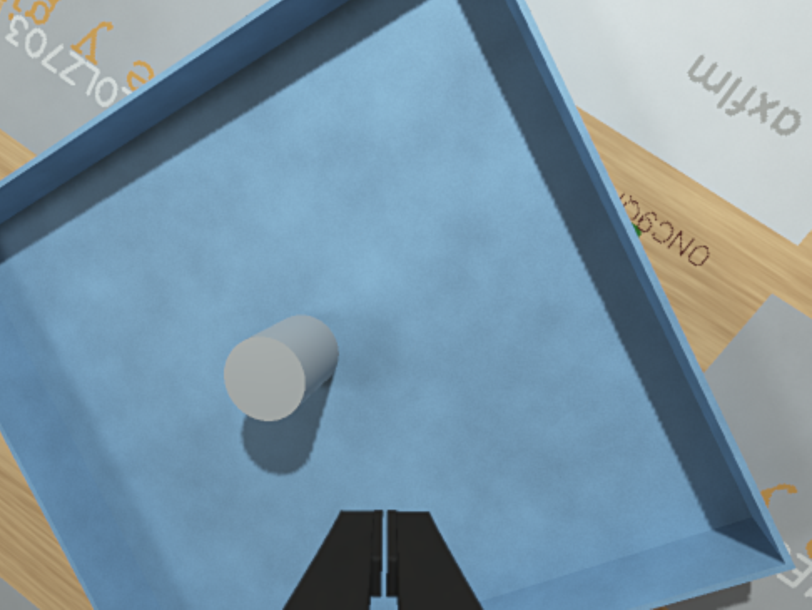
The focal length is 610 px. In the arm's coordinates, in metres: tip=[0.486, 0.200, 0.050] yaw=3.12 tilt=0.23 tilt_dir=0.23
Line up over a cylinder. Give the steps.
Cylinder: at (281, 366)
Spot straight below the gripper: (460, 348)
Error right in the picture: about -0.065 m
Error up in the picture: about 0.000 m
Picture right, in the arm's axes = (cos(yaw), sin(yaw)) = (cos(3.12), sin(3.12)) = (-1.000, 0.022)
Picture up, in the arm's axes = (-sin(yaw), cos(yaw)) = (-0.022, -1.000)
Move = error right * picture right + error up * picture up = -0.065 * (-1.000, 0.022) + 0.000 * (-0.022, -1.000) = (0.065, -0.001) m
Target = tip + move = (0.486, 0.200) + (0.065, -0.001) = (0.551, 0.199) m
Distance to move = sqrt(0.065^2 + (-0.001)^2) = 0.065 m
Already lined up (within 0.02 m)? 0.065 >= 0.02, so no
